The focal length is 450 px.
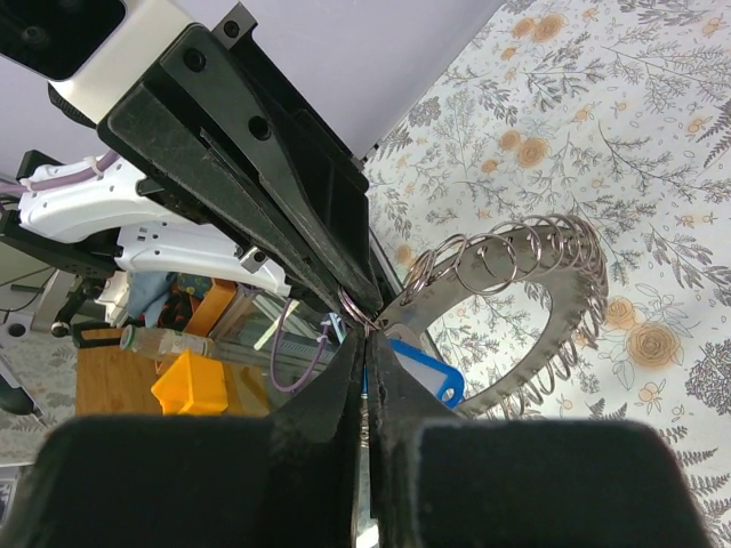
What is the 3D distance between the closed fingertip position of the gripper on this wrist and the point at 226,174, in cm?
8.2

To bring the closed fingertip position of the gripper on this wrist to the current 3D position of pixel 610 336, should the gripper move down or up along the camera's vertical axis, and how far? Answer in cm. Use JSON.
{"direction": "down", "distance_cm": 3.4}

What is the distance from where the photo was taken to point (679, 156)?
0.416m

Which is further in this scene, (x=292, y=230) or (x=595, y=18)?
(x=595, y=18)

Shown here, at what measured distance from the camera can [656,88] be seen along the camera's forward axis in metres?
0.451

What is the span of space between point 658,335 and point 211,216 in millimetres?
376

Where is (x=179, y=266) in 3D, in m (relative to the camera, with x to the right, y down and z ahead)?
(-0.213, -0.014, 0.500)

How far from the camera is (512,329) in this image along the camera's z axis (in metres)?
0.480

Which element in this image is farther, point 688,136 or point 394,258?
point 394,258

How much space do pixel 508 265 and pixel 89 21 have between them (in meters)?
0.180

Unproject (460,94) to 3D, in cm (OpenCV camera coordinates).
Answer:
(13.3, -27.0, 64.8)

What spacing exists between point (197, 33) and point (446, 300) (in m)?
0.133

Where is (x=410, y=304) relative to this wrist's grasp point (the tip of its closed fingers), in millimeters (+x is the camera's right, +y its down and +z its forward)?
(16, -9, 20)

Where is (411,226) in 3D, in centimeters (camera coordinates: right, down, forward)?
(6.0, -7.4, 63.5)

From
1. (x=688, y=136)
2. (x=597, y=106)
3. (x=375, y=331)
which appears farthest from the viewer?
(x=597, y=106)

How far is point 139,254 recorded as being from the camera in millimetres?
481

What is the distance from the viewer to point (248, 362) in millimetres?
895

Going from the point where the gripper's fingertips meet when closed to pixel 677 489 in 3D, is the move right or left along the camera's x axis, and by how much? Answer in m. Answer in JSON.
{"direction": "right", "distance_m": 0.022}

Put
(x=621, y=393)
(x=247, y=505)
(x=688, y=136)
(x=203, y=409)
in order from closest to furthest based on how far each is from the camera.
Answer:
(x=247, y=505) → (x=621, y=393) → (x=688, y=136) → (x=203, y=409)

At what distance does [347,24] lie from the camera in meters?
0.662

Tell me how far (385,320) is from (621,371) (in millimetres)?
325

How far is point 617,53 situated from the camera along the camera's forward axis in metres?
0.494

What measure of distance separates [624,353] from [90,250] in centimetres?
53.2

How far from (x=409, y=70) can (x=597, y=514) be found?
2.623 ft

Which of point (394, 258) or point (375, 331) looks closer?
point (375, 331)

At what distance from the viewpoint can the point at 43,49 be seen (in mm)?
159

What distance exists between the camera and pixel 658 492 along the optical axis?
0.099 ft
